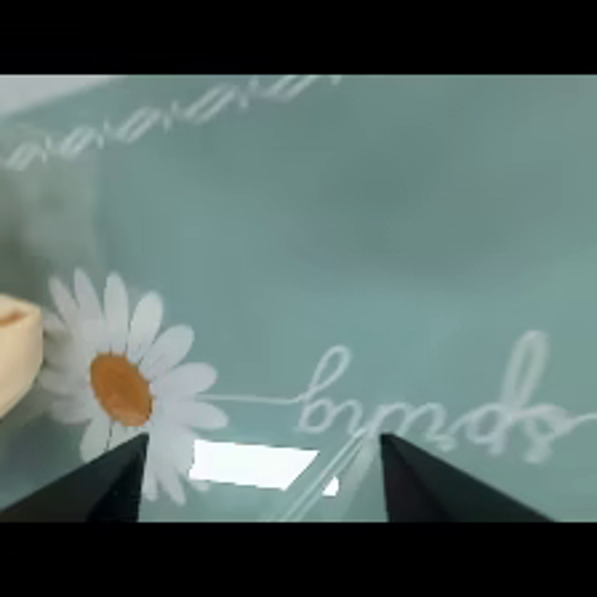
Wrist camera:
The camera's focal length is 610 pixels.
**Is the surface at column 246, row 94 more than 40 cm from where the picture was taken?**
nope

**At what distance from the camera does the surface at column 115, row 403 appear in centimetres?**
The camera is separated from the surface at column 115, row 403 by 29.9 cm.

**Distance between the surface at column 115, row 403 and the surface at column 246, row 94 please
Answer in centimetres.**
Straight-line distance, the surface at column 115, row 403 to the surface at column 246, row 94: 16.2 cm.

